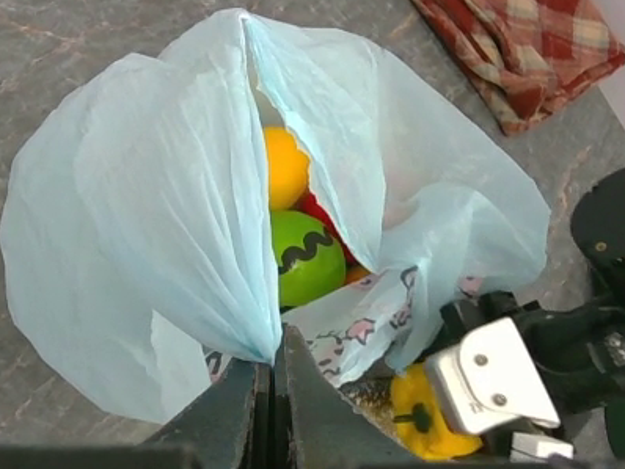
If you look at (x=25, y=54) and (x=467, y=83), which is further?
(x=467, y=83)

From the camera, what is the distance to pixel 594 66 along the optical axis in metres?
0.735

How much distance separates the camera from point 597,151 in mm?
755

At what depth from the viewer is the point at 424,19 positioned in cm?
68.3

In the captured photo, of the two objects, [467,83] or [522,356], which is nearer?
[522,356]

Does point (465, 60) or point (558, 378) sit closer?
point (558, 378)

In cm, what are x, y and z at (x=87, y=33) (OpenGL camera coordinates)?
(-17.8, 15.9, -48.2)

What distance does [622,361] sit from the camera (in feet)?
1.085

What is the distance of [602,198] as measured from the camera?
30.9 cm

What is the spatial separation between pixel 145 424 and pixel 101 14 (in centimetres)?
32.4

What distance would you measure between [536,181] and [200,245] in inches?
22.30

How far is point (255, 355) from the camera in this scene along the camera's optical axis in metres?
0.124

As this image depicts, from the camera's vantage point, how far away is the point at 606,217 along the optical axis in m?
0.302

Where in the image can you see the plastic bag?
(146,184)

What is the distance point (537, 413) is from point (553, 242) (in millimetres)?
408

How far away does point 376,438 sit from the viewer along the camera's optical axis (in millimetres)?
84

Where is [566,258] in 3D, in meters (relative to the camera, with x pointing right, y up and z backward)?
(0.267, -0.025, -0.661)

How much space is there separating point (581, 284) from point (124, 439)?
1.616ft
